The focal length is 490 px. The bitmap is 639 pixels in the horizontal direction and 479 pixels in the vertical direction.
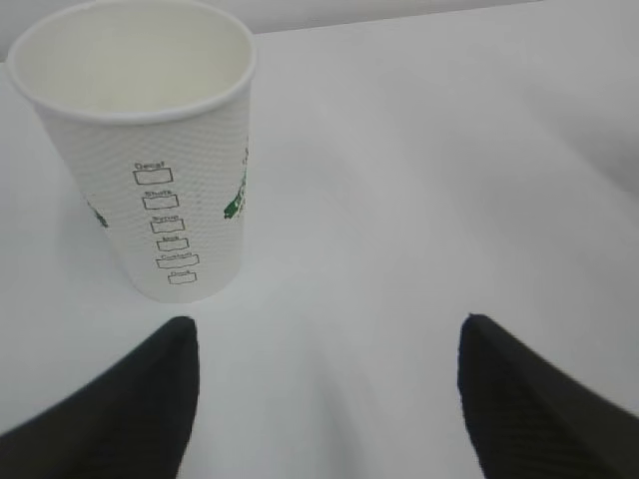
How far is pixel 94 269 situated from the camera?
254 mm

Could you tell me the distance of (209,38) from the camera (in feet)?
0.673

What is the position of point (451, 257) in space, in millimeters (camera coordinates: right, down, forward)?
(73, 19, 271)

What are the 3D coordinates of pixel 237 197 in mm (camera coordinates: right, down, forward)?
(-35, -11, 209)

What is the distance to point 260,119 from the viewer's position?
35.8 cm

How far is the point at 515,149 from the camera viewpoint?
343 mm

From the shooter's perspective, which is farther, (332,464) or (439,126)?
(439,126)

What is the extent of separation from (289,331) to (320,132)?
16.5 centimetres

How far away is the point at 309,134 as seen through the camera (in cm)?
34.7

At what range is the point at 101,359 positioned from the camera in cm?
22.0

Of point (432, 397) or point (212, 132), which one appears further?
point (432, 397)

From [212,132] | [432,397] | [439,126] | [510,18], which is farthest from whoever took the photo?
[510,18]

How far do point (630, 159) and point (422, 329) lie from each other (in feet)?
0.706

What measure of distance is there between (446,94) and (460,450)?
27.7 centimetres

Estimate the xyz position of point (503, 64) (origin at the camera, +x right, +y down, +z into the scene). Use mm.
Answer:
(159, -138, 429)

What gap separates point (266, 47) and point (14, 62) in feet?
0.963

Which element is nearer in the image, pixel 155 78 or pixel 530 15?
pixel 155 78

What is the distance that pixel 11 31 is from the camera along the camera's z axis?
0.397m

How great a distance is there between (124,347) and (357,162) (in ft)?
0.597

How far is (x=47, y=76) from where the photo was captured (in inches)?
7.26

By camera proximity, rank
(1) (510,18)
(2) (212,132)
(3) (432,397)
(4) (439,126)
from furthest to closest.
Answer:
(1) (510,18)
(4) (439,126)
(3) (432,397)
(2) (212,132)

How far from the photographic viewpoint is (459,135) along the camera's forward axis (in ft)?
1.156

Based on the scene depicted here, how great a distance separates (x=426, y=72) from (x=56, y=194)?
0.971 feet
